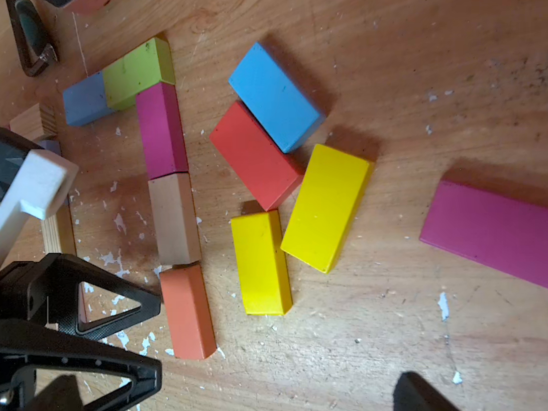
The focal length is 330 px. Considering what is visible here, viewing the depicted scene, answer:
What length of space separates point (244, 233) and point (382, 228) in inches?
3.12

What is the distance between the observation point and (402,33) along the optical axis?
0.578ft

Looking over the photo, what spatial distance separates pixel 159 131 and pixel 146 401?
8.52 inches

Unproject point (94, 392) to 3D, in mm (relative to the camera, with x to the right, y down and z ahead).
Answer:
(-180, 174, 317)

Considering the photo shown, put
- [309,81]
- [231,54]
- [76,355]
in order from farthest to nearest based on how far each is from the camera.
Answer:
[231,54], [309,81], [76,355]

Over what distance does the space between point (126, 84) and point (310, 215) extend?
170mm

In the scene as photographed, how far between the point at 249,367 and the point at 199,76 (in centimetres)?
19.4

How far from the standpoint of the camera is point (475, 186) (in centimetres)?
16.8

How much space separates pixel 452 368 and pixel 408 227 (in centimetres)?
6.9

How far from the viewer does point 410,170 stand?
7.06 inches

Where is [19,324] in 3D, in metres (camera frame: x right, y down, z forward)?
(-0.122, 0.053, 0.148)

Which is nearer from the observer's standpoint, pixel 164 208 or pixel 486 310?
pixel 486 310

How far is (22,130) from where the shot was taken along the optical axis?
1.031ft

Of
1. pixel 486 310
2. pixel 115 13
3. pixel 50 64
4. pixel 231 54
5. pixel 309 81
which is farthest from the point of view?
pixel 50 64

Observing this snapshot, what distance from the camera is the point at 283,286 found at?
205mm

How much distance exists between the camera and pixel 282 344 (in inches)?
8.64

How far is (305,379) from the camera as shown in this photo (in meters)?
0.214

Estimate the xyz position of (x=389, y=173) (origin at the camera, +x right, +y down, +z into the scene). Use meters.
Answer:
(0.059, -0.016, 0.183)

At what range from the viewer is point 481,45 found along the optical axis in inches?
6.42

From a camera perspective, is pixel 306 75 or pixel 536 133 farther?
pixel 306 75

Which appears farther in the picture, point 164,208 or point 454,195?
point 164,208

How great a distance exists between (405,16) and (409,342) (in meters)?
0.156

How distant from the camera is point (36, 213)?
161 mm
